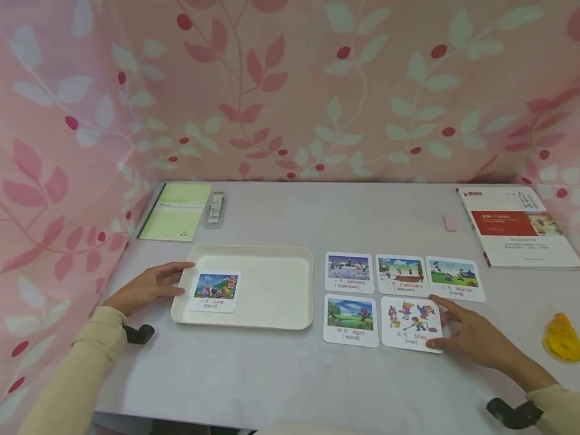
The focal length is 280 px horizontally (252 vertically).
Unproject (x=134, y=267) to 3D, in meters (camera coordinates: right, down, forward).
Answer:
(-0.351, 0.126, 0.622)

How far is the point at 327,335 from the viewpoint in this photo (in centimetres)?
52.2

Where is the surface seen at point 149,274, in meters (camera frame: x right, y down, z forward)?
(-0.275, 0.123, 0.537)

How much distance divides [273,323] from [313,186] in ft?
1.437

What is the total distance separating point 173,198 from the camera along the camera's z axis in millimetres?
765

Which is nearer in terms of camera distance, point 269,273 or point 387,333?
point 387,333

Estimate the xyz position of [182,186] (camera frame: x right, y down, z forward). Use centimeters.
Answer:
(-30.5, -9.9, 78.8)

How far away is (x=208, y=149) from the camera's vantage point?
0.710m

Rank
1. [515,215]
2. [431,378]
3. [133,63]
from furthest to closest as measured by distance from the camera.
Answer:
[515,215] → [133,63] → [431,378]

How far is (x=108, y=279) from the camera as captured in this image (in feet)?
1.969

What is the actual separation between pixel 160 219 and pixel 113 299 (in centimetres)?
28.5

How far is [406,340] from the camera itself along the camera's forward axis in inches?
20.15

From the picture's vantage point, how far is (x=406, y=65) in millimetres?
527

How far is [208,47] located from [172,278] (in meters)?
0.497

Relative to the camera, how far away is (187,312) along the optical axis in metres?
0.555

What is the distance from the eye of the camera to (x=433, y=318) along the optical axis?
1.730 feet

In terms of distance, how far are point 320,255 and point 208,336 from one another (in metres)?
0.291

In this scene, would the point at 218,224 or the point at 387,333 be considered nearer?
the point at 387,333

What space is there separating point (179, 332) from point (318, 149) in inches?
21.35

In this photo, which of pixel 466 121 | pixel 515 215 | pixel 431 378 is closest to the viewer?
pixel 431 378

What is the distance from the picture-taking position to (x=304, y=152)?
0.710 m

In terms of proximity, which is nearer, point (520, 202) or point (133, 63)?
point (133, 63)

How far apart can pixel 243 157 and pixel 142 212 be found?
0.318m
